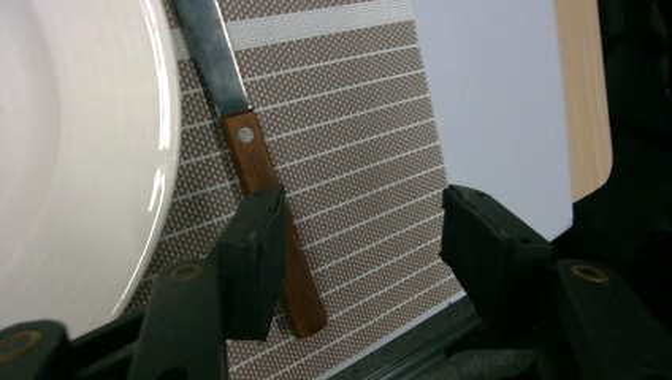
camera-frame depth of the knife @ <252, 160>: 13 centimeters.
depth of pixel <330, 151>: 16 centimeters.
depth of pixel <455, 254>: 9 centimeters.
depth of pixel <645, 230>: 72 centimeters.
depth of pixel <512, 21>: 20 centimeters.
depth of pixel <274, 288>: 8 centimeters.
